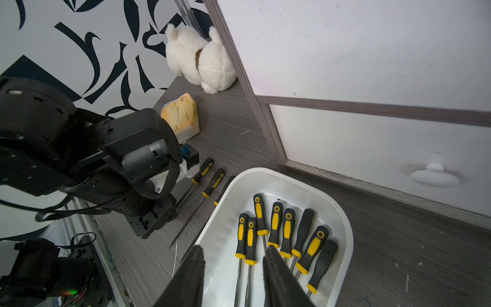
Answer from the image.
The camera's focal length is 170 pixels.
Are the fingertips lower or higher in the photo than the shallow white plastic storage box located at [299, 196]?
Lower

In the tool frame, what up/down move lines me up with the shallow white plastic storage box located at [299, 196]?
6.9 centimeters down

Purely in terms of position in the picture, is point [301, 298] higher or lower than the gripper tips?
Lower

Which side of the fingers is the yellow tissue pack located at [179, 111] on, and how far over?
15.7 centimeters to the left

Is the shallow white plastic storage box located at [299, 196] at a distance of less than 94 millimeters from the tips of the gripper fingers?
No

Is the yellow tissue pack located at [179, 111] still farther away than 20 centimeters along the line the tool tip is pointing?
Yes

